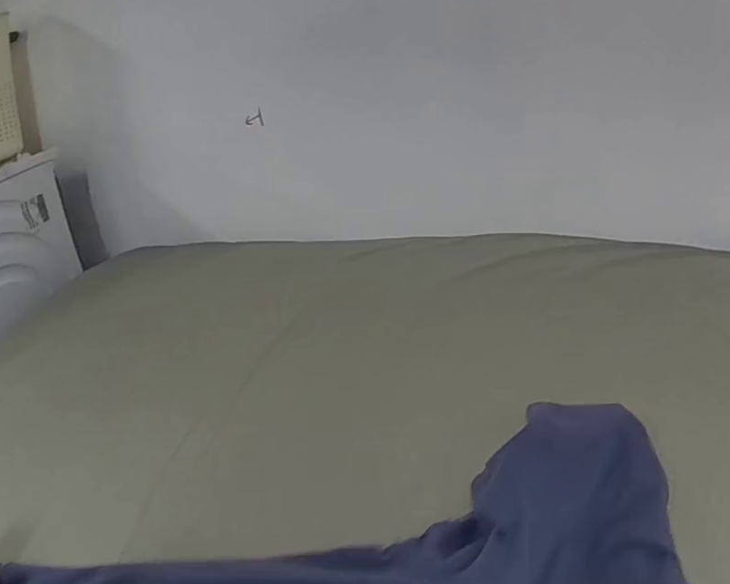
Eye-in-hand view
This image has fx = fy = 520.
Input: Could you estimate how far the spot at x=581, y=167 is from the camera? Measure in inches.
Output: 35.0in
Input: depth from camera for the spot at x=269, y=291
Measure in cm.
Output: 80.6cm
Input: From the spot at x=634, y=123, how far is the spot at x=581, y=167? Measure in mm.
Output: 127mm
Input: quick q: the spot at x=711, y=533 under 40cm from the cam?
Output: yes
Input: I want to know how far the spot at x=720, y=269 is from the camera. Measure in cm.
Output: 67.4cm
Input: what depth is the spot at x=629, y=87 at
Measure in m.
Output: 0.804m
